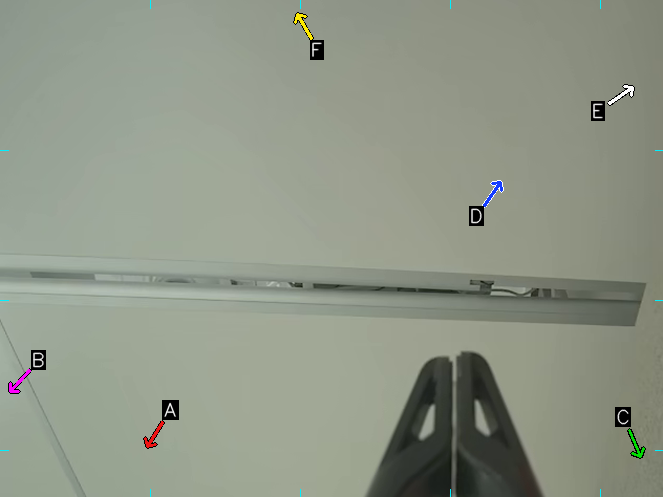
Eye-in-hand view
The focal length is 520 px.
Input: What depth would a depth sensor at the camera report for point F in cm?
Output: Roughly 66.4 centimetres.
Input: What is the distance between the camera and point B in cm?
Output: Estimated at 99.9 centimetres.
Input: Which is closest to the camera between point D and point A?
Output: point D
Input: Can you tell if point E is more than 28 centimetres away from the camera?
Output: yes
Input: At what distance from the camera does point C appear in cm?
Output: About 32.5 centimetres.
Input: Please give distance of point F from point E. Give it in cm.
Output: ~40.9 centimetres
